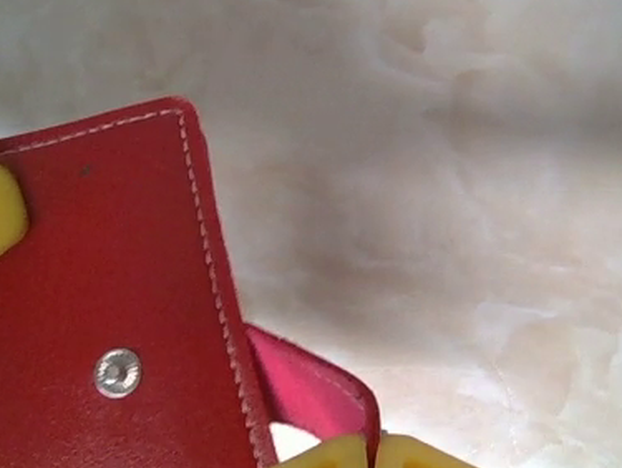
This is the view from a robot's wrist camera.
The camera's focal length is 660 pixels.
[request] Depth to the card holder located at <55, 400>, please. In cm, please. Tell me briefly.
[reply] 13.3cm.
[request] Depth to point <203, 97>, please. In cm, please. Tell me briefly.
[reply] 21.0cm.
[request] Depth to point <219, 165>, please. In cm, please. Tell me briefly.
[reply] 21.0cm.
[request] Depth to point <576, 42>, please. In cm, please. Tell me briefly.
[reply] 16.2cm.
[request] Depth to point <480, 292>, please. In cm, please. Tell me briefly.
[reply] 17.8cm.
